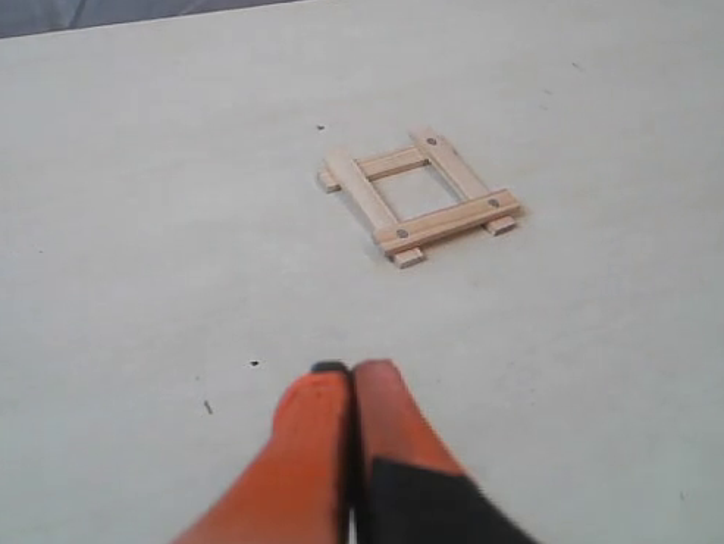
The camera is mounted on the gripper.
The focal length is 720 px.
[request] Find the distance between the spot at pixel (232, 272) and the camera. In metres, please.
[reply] Approx. 0.458 metres
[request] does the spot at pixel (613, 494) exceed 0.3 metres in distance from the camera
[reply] Yes
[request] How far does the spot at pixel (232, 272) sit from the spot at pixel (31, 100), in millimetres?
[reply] Approx. 242 millimetres
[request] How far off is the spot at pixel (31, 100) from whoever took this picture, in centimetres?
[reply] Approx. 55.7 centimetres
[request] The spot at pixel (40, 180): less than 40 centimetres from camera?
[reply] No
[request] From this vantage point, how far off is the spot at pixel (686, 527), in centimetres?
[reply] Approx. 37.9 centimetres
